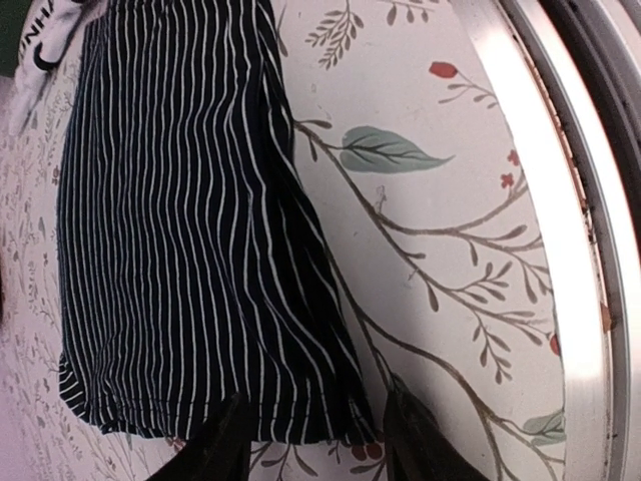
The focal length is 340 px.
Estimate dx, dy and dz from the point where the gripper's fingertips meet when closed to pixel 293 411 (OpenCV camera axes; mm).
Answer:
(-8, 8, 12)

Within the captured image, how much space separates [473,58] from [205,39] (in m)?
0.11

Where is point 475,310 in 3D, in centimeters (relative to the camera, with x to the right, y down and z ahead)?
(4.3, 2.1, 8.6)

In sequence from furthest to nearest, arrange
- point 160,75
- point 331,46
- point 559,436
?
point 160,75
point 331,46
point 559,436

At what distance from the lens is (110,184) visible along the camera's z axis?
15.3 centimetres

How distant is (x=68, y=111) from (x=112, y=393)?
210 mm

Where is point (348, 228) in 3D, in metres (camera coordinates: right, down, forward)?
(0.009, -0.002, 0.104)

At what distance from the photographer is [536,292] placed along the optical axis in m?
0.08

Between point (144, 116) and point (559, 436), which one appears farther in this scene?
point (144, 116)

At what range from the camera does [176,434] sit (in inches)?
4.97

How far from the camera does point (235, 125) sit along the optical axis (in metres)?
0.12

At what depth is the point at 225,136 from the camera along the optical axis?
0.12 m

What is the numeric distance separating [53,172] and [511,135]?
29.6 centimetres

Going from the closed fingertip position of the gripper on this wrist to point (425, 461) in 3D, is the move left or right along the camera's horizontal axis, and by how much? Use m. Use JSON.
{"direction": "right", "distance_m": 0.022}

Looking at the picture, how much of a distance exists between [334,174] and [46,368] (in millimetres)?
314

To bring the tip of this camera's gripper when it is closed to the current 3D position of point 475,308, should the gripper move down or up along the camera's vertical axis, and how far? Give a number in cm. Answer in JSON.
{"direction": "up", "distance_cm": 3.2}

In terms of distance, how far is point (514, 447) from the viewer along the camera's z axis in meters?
0.08

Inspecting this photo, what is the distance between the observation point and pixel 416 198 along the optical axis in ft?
0.31

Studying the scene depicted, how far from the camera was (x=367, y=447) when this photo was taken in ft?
0.32

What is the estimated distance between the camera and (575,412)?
7.0cm

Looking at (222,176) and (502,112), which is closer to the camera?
(502,112)

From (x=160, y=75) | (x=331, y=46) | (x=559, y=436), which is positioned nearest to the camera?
(x=559, y=436)

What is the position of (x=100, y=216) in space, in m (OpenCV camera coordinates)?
(-0.115, -0.010, 0.157)

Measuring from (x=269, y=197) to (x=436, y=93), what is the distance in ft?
0.21

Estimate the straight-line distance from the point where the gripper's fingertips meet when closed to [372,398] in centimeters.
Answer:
1.7

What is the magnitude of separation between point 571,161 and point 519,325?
52 millimetres
